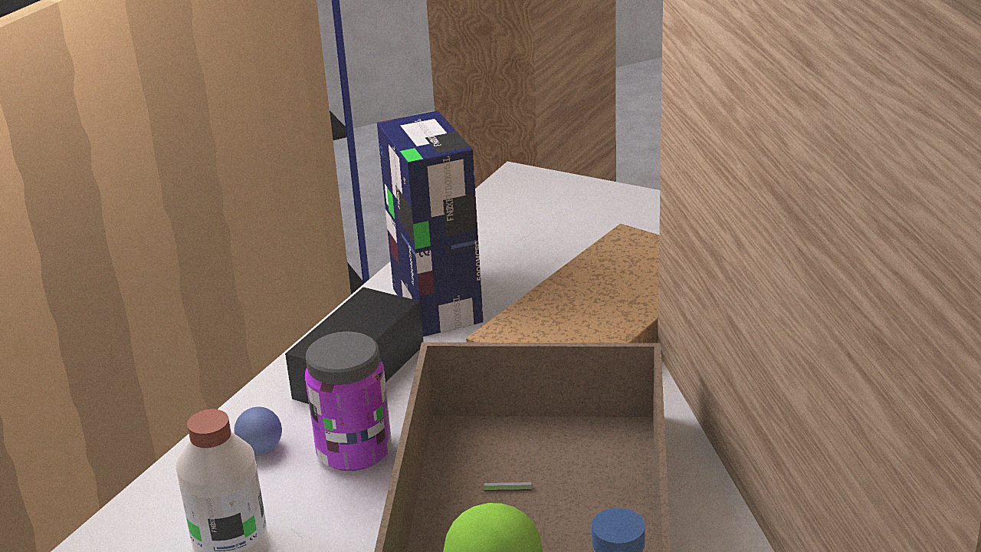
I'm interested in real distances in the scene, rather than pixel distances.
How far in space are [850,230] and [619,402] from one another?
39.5 centimetres

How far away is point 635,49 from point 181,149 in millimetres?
2487

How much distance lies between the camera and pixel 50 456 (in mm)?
1410

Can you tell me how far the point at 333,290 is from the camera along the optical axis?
1.827 meters

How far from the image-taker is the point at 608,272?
131.7 cm

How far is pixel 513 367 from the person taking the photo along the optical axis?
114.5 centimetres

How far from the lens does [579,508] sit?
3.481ft

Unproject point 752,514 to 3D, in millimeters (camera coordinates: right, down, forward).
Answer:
(203, 184, 1049)

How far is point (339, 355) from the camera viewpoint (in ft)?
3.559

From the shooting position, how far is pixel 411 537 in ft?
3.416

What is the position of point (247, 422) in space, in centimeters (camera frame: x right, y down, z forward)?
(-20.1, 12.1, 112.5)

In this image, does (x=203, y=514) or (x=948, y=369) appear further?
(x=203, y=514)

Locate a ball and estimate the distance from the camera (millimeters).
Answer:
(259,428), 1123 millimeters

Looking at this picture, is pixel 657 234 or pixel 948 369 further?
pixel 657 234

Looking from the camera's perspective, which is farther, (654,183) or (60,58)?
(654,183)

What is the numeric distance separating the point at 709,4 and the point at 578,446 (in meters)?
0.379

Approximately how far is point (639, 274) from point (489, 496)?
326mm

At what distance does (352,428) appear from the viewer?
3.582 feet
